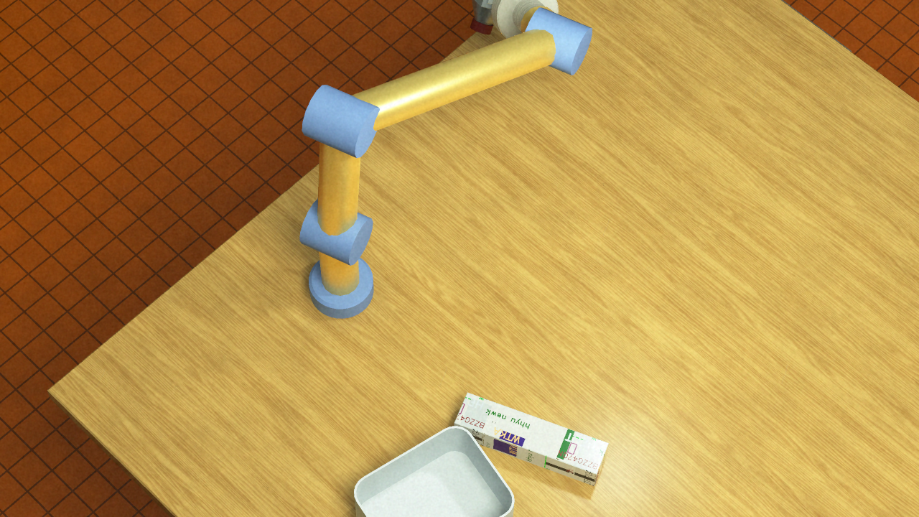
The Euclidean distance from the box at [533, 439] to the point at [731, 480] measures 0.8 ft.
The box at [533, 439] is at a depth of 8.1 ft.
The distance between the lens and the point at [411, 85] is 7.6 ft.
Measured in 3D, the distance from the point at [509, 516] to the point at [905, 79] is 5.8 ft.
From where the picture was taken, the point at [194, 501] is about 8.1 ft away.
The point at [344, 118] lies at a distance from the point at [411, 85] of about 0.3 ft.
Comparing how far the point at [187, 109] and the point at [509, 516] are from the camera, the farther is the point at [187, 109].
The point at [731, 480] sits 8.2 ft from the camera.
